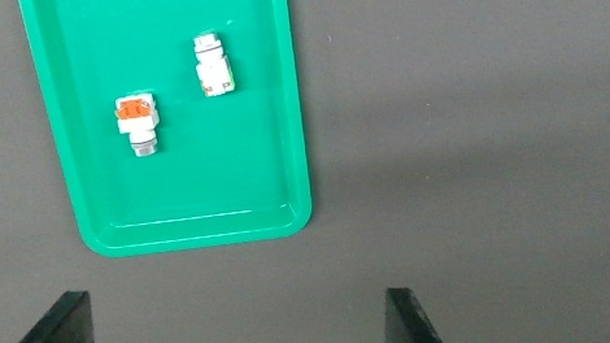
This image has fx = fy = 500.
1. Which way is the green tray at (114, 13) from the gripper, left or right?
left
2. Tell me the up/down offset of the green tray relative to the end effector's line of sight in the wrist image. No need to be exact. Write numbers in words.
up: fifteen centimetres
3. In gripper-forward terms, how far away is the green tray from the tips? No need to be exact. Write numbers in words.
thirty-eight centimetres
